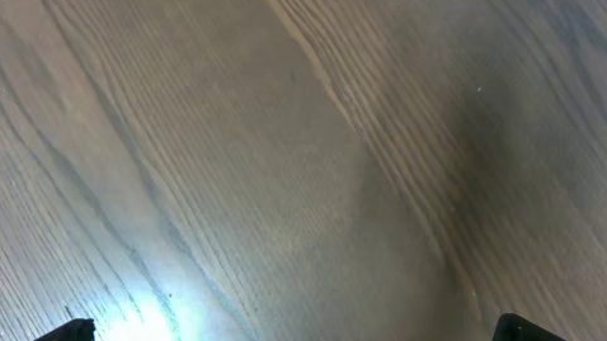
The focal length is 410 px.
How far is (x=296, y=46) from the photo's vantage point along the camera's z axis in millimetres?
415

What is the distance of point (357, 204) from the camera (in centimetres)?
39.2

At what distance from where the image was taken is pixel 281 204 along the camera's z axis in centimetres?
38.4

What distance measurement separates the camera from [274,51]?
412 millimetres

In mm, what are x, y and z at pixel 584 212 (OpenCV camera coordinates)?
(277, 42, 413)

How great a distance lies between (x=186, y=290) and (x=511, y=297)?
0.304 meters

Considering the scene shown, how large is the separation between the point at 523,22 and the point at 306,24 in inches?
8.96

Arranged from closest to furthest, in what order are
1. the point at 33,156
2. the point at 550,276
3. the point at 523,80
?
the point at 33,156 < the point at 550,276 < the point at 523,80

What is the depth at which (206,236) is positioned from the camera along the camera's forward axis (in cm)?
37.2

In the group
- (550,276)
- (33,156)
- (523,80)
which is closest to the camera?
(33,156)

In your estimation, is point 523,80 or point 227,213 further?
point 523,80

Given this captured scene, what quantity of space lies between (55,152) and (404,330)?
0.362 metres

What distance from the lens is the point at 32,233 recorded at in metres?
0.357

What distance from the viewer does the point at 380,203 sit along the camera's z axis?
1.295 ft

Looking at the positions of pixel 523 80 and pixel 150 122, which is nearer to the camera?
pixel 150 122

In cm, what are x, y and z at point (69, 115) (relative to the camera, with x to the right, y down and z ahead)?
(-22.1, -5.1, 38.0)

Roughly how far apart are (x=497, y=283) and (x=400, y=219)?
0.110 m

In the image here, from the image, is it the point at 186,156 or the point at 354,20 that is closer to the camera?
the point at 186,156

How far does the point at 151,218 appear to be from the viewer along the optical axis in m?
0.370

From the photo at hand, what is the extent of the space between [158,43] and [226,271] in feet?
0.753

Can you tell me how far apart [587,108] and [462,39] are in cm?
14.5

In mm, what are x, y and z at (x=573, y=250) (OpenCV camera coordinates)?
(262, 78, 405)

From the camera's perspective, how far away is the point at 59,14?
0.397 m
